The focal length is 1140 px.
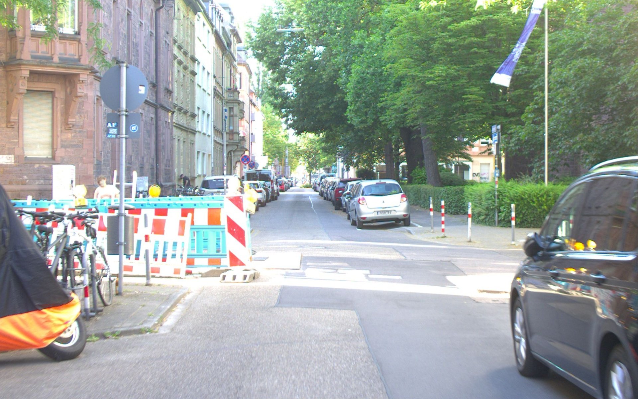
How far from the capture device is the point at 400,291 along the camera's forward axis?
50.3 feet

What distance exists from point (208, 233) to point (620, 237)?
11.0m

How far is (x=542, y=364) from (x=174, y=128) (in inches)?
1740

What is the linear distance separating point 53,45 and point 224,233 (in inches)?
691

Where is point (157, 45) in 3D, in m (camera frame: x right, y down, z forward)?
(-6.73, -6.30, 48.03)

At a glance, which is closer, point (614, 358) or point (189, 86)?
point (614, 358)

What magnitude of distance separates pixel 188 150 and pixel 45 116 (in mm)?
25329

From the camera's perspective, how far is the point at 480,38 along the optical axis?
40.9 m

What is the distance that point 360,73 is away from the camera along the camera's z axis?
53.6 metres

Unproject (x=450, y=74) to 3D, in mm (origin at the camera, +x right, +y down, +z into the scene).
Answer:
(4830, -4333, 41230)

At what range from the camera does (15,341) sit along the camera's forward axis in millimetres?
9120

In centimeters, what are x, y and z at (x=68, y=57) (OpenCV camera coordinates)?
(-715, -395, 3283)

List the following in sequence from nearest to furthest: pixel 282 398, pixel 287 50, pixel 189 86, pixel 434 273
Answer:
pixel 282 398, pixel 434 273, pixel 189 86, pixel 287 50

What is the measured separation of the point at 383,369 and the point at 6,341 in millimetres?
3026

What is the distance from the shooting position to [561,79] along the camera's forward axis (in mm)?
35906

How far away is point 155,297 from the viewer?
13.8 m

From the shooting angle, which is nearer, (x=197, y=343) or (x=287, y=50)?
(x=197, y=343)

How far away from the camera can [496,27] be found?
42.0 metres

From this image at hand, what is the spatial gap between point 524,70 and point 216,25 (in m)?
38.1

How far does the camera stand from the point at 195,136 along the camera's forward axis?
205 ft

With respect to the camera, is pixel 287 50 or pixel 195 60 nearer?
pixel 195 60

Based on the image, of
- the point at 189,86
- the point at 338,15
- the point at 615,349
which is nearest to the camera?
the point at 615,349

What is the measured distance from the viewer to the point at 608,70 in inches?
1340
